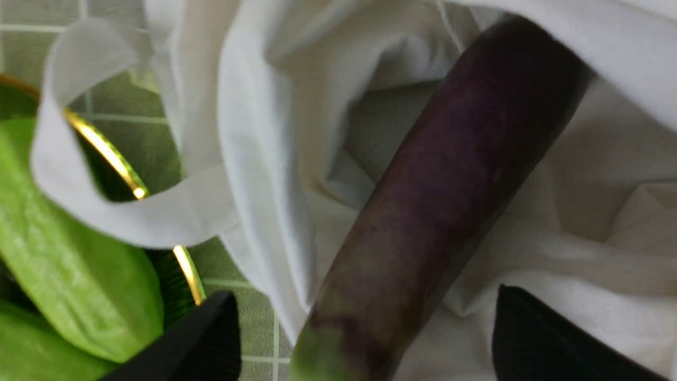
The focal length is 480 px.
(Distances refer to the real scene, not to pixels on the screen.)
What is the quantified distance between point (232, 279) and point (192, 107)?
0.112 meters

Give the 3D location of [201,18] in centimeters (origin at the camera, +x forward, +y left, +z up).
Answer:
(21.2, 6.0, 7.8)

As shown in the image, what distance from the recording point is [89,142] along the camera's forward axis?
23.6 cm

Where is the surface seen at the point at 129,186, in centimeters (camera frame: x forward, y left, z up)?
(23.8, 10.4, 0.4)

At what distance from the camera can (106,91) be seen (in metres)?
0.256

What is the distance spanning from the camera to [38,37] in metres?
0.242

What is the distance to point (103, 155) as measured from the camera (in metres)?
0.237

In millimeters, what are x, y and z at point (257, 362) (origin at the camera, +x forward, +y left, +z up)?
(293, 49, -102)

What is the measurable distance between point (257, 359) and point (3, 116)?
0.194 metres

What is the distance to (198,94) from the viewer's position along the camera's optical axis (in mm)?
216

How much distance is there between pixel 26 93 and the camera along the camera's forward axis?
246 millimetres

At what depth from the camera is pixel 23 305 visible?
0.258 m

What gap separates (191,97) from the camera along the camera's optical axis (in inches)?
8.49

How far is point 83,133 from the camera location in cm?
23.4
